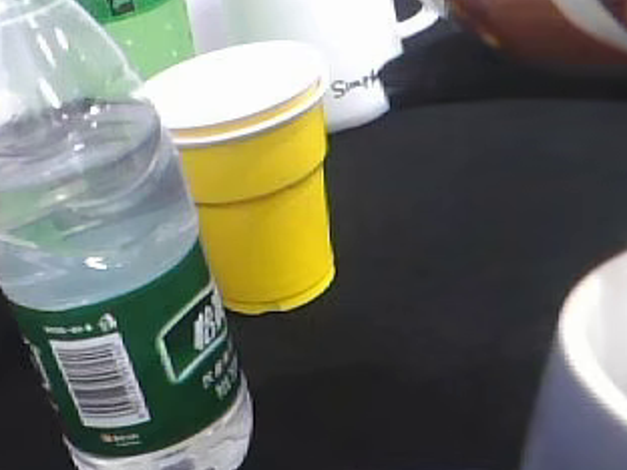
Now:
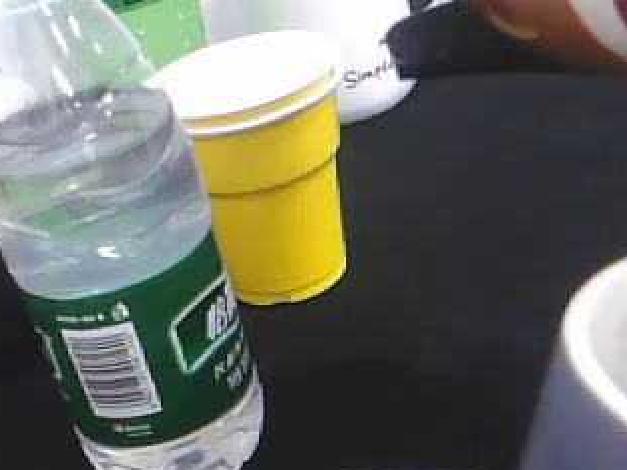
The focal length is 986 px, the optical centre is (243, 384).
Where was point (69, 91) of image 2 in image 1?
[55, 102]
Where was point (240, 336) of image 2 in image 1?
[228, 345]
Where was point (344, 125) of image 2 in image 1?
[332, 134]
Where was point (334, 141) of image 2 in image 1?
[322, 150]
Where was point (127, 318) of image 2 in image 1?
[115, 328]
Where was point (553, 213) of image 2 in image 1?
[539, 221]
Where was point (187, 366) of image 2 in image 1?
[176, 376]
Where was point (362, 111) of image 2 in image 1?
[350, 120]
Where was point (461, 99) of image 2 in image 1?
[447, 108]
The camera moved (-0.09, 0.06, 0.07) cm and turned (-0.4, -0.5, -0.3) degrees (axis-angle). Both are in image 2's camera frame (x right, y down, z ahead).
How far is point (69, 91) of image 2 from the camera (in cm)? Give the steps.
In image 1: (55, 102)
Lens distortion: small
Corrected for the turn = (55, 102) rotated by (0.4, 0.5, 0.3) degrees = (65, 94)
Disparity in x = 65 − 69 = -4 px, too small to triangulate
Estimated depth ≈ 24.3 cm
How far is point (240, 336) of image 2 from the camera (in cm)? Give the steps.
In image 1: (228, 345)
Lens distortion: small
Corrected for the turn = (228, 345) rotated by (0.4, 0.5, 0.3) degrees = (237, 338)
Disparity in x = 237 − 240 = -3 px, too small to triangulate
Estimated depth ≈ 29.5 cm
